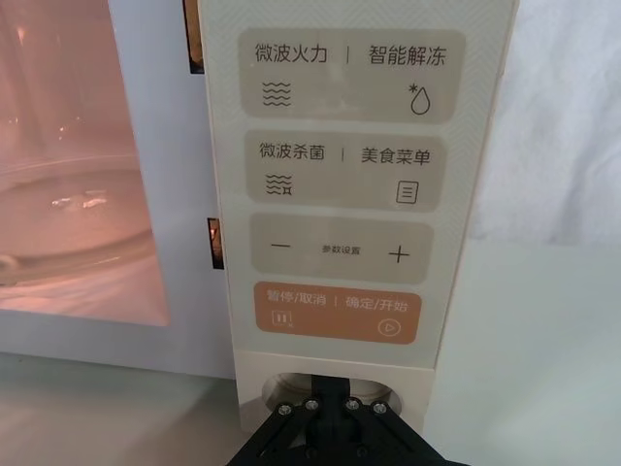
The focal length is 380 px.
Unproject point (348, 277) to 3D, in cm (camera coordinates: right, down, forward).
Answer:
(1.3, 1.4, 12.9)

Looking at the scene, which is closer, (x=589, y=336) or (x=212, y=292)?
(x=212, y=292)

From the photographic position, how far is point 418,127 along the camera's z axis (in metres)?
0.105

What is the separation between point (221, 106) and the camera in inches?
4.27

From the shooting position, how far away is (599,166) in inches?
16.09

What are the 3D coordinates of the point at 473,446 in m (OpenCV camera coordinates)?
(0.081, 0.104, 0.188)

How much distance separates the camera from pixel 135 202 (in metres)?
0.318

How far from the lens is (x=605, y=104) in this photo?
382mm

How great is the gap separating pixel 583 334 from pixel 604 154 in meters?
0.244

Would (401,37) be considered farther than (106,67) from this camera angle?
No

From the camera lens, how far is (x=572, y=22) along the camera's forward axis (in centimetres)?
35.5

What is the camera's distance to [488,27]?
93 mm

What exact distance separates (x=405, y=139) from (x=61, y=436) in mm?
210

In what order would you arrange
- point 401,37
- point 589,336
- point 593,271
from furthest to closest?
1. point 593,271
2. point 589,336
3. point 401,37

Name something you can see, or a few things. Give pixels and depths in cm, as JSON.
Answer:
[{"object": "button", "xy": [365, 390], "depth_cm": 16.6}]

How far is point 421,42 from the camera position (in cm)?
9.5

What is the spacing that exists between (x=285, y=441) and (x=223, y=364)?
0.077m
